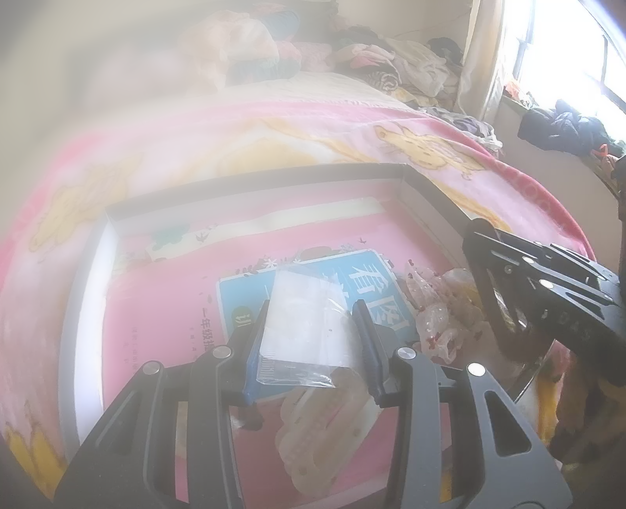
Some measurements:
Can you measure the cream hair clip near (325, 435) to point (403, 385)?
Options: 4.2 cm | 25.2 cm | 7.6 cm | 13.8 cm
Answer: 4.2 cm
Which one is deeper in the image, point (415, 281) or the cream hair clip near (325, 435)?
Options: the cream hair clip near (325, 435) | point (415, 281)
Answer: point (415, 281)
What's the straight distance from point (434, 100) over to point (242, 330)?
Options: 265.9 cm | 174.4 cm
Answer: 174.4 cm
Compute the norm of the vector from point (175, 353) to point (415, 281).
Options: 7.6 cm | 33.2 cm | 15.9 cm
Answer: 15.9 cm
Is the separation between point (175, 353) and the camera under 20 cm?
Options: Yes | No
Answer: Yes
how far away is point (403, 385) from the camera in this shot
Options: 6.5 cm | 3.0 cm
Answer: 6.5 cm
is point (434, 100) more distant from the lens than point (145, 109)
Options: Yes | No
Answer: Yes
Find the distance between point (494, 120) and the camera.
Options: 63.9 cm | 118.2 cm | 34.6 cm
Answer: 118.2 cm
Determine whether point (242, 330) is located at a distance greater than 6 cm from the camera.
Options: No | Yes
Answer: Yes
